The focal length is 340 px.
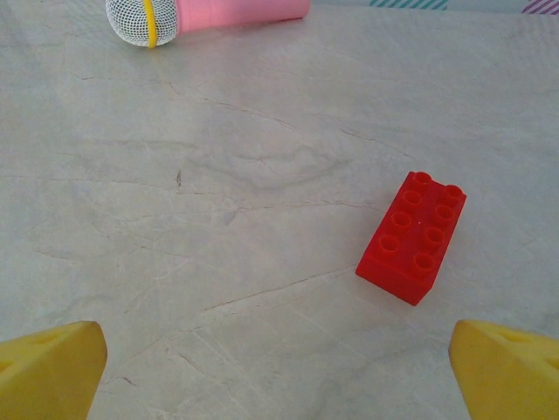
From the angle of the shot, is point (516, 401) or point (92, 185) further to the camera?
point (92, 185)

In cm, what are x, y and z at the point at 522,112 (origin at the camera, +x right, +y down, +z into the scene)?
(18.8, -7.5, 25.7)

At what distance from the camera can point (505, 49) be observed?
0.318m

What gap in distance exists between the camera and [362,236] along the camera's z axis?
18.3cm

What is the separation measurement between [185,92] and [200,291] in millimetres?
162

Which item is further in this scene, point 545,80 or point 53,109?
point 545,80

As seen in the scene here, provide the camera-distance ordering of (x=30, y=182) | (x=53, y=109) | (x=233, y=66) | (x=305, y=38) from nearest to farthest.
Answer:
(x=30, y=182)
(x=53, y=109)
(x=233, y=66)
(x=305, y=38)

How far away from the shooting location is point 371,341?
14.9cm

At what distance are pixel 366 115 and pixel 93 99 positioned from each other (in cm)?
19.9

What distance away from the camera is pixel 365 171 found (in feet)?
0.697

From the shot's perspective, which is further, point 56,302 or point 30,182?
point 30,182

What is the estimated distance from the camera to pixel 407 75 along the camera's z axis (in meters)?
0.282

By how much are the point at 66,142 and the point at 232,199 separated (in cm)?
11.9

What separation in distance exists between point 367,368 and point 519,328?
0.246 ft

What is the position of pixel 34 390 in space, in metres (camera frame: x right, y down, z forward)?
(-0.047, 0.035, 0.067)

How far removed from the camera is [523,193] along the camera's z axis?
20.6 centimetres

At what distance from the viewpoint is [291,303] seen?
15.9 centimetres

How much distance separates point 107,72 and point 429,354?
290mm

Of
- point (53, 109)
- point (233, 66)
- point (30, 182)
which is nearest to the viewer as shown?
point (30, 182)

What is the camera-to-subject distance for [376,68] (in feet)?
0.943

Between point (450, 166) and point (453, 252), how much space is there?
2.61 inches

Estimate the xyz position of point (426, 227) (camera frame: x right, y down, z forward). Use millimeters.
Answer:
(72, 8, 162)

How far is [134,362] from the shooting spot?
0.140 meters
